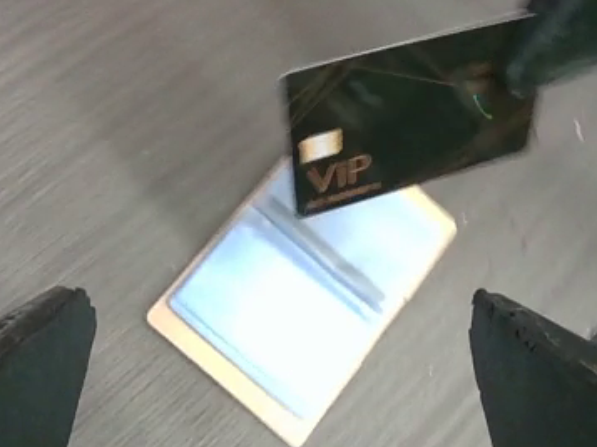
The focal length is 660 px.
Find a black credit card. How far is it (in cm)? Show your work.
Location: (390, 119)
Endpoints: (291, 145), (507, 92)
Size in the image = sqrt((507 - 291)^2 + (145 - 92)^2) = 222 px
True size ≈ 6.9 cm
Depth = focal length * true size / size in the image = 660 * 6.9 / 222 = 20.5 cm
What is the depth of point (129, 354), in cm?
32.5
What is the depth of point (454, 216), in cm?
39.3
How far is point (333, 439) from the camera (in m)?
0.345
